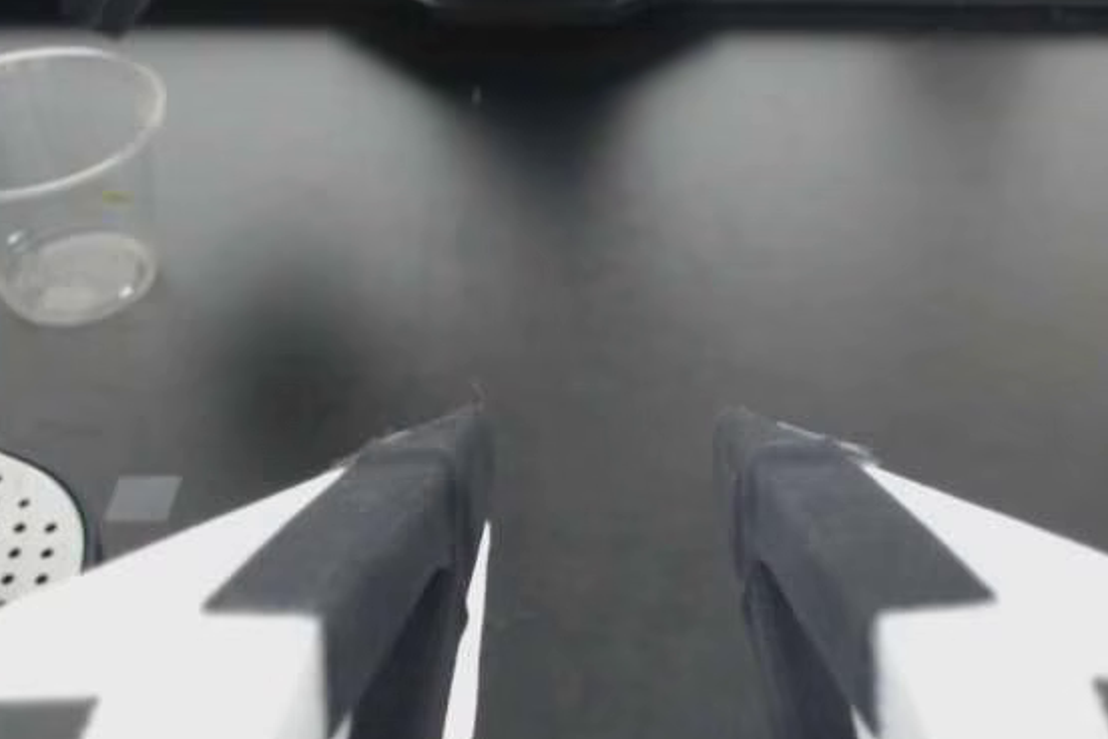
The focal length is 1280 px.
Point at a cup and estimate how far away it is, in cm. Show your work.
Location: (47, 127)
Opposite edges: (54, 49), (54, 324)
Apparent size = 324 - 49 = 275 px
Actual size: about 10.0 cm
Distance = focal length * actual size / apparent size = 1280 * 10.0 / 275 = 46.5 cm
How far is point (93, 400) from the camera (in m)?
0.439
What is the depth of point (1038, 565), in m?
0.075
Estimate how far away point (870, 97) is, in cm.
58.0
